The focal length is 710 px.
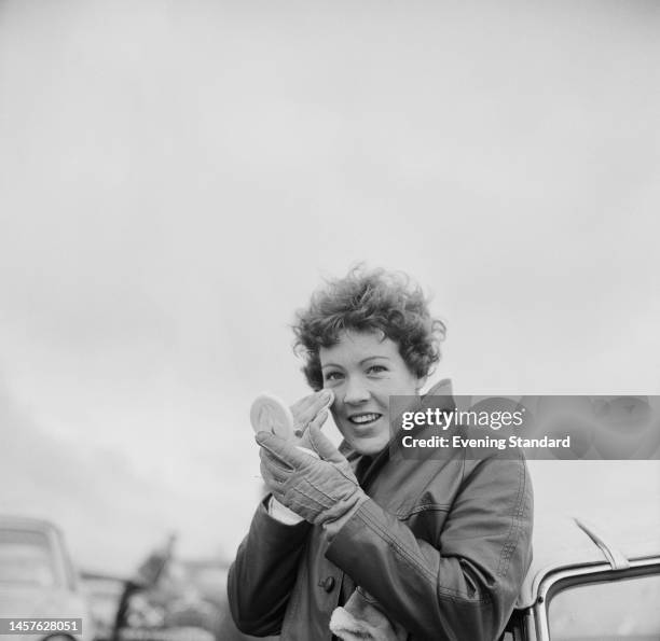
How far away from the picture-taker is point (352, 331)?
1165 mm

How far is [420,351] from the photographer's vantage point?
1.21 metres

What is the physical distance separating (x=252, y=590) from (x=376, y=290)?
53cm

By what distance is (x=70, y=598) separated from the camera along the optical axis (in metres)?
1.43

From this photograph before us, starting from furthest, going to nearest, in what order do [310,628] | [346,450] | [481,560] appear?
[346,450]
[310,628]
[481,560]

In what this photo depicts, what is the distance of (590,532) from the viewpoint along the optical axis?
120cm

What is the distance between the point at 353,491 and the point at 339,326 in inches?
12.2

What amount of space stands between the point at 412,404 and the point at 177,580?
0.69m

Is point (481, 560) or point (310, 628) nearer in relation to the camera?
point (481, 560)

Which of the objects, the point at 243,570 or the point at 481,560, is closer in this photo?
the point at 481,560

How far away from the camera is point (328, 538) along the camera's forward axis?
36.5 inches

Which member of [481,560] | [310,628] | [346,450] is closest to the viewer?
[481,560]

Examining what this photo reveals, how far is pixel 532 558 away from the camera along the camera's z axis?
1083mm

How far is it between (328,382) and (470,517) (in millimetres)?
338

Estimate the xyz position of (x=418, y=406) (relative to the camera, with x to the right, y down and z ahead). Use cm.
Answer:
(14, 14, 112)

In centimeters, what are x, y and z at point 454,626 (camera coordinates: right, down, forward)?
(16, 39, 90)

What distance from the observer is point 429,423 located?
109 centimetres

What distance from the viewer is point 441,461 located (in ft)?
3.46

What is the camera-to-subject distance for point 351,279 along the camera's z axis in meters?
1.26

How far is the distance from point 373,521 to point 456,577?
0.12m

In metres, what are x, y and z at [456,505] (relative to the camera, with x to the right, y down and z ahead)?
(0.18, 0.26, 0.99)

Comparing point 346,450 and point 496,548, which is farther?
point 346,450

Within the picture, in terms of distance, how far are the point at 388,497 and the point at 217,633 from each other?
667mm
